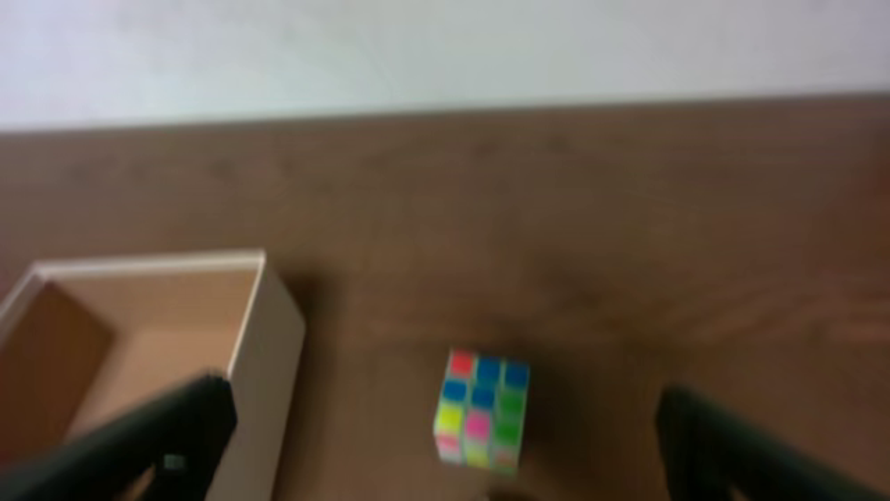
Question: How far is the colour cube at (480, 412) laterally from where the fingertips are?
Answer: right: 2.4 centimeters

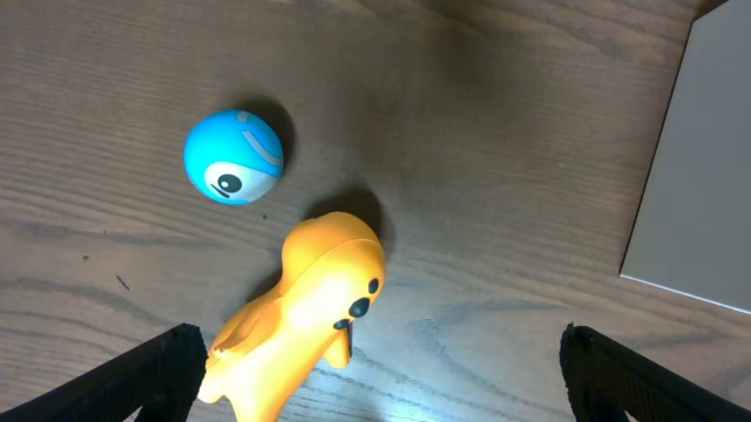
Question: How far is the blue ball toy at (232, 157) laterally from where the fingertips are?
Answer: left: 8.2 centimeters

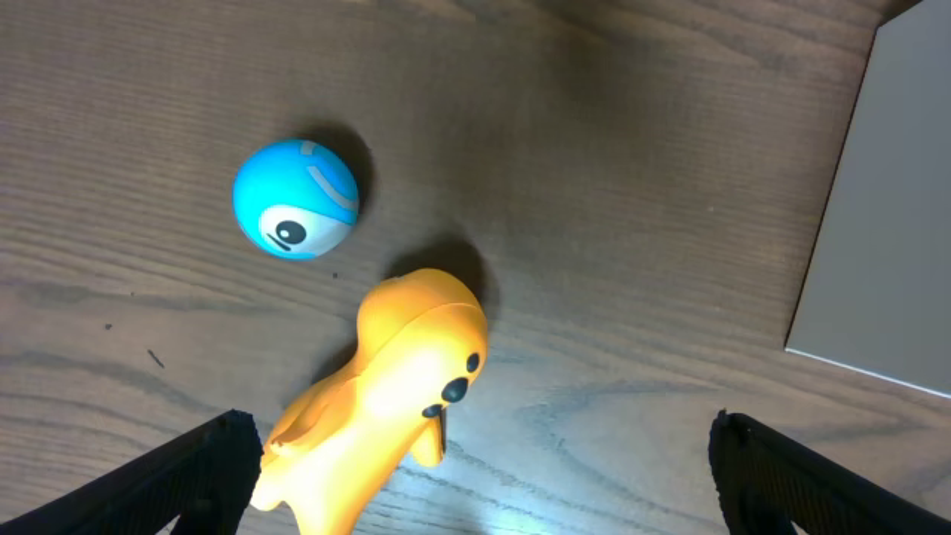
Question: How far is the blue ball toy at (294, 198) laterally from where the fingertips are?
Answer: left: 8.2 centimeters

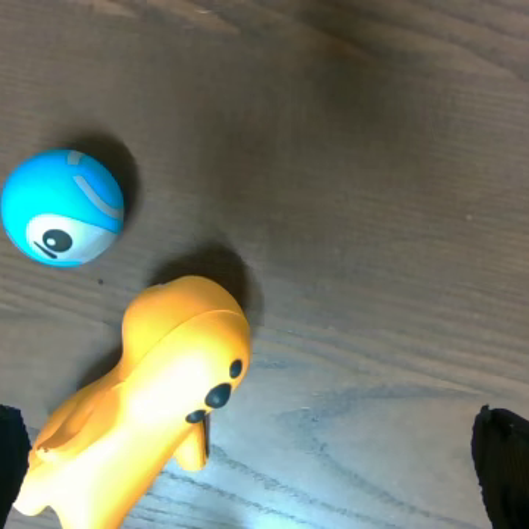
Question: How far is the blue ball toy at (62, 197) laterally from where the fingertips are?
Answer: left: 8.3 centimeters

